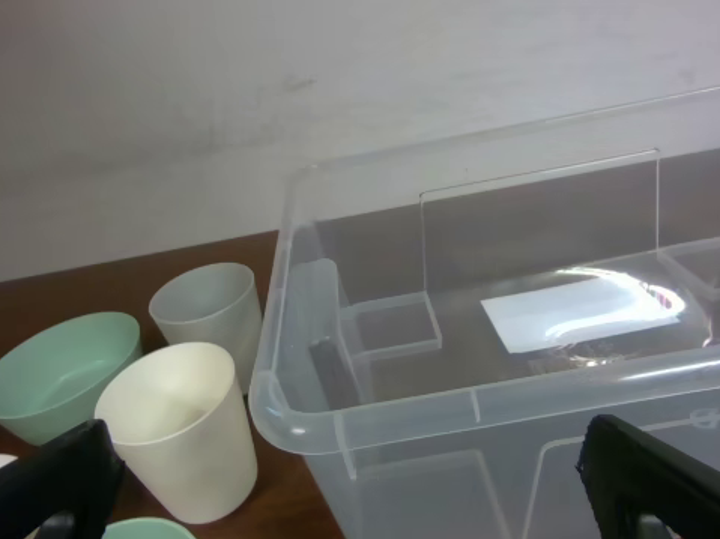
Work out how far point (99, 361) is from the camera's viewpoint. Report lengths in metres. 0.423 metres
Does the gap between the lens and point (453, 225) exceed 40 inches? no
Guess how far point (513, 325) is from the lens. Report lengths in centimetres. 37.9 centimetres
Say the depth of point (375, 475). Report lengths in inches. 6.8 inches
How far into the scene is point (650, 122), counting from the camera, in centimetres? 37.2 centimetres
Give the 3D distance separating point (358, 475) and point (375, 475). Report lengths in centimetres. 0.6 centimetres
